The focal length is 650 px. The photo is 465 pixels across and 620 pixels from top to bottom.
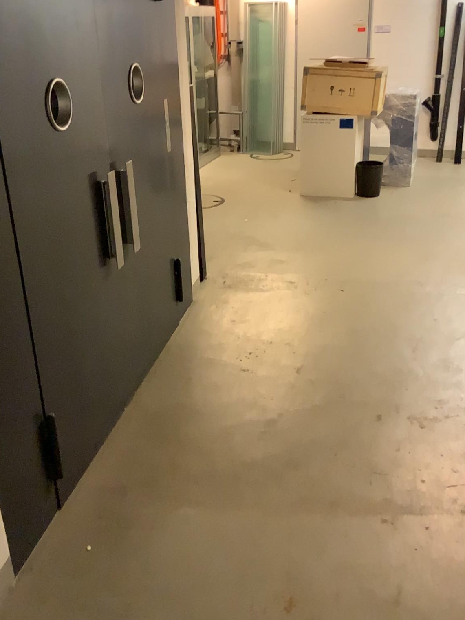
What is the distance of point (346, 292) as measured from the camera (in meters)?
4.66

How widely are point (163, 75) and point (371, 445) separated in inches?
93.7

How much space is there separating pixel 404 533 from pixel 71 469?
137 centimetres

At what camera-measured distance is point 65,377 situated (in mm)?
2662

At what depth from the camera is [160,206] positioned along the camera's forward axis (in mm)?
3879

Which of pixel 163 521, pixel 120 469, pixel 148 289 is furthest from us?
pixel 148 289

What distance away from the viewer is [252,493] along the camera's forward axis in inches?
108

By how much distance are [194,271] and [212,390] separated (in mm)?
1186

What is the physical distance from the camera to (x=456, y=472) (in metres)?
2.80

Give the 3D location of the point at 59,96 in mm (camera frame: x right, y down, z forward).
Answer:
(-646, -797, 2413)

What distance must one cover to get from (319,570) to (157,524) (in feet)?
2.16

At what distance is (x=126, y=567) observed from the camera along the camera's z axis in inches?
94.5

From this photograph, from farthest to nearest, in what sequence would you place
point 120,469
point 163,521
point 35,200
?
1. point 120,469
2. point 163,521
3. point 35,200

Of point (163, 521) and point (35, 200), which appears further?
point (163, 521)

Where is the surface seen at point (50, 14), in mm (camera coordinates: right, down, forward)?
(-664, -1078, 2343)

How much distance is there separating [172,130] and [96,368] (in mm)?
1706

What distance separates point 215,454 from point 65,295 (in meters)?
1.00

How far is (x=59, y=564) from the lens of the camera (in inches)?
95.6

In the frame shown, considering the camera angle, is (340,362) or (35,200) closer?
(35,200)

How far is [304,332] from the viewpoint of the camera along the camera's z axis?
4096 mm

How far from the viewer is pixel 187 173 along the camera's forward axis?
13.9ft

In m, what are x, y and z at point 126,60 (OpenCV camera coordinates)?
(-0.52, -1.22, 3.14)

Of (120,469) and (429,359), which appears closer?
(120,469)
